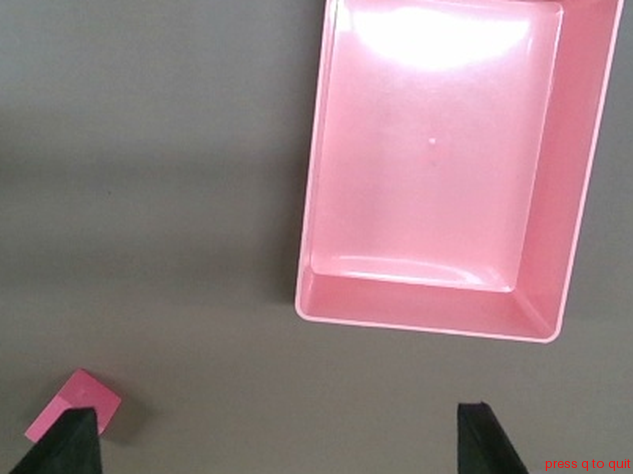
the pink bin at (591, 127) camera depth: 52.7 cm
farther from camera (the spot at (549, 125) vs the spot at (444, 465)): The spot at (444, 465)
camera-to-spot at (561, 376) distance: 68.8 cm
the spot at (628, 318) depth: 66.6 cm
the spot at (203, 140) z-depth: 61.9 cm
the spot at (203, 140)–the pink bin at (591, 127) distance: 37.0 cm
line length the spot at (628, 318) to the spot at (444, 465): 26.8 cm
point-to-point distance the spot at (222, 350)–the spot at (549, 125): 42.1 cm
